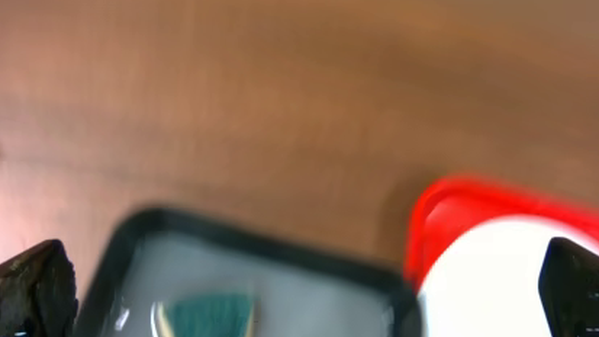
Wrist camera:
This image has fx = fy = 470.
Q: In this camera frame, is the green sponge above or below where the gripper is pointing, i.e. should it move up or down?
A) up
B) down
A: B
Q: Would the green sponge remain out ahead of the end effector after it moves 200 mm forward?
A) Yes
B) No
A: B
Q: So is the green sponge left of the fingers, or right of them?
A) right
B) left
A: B
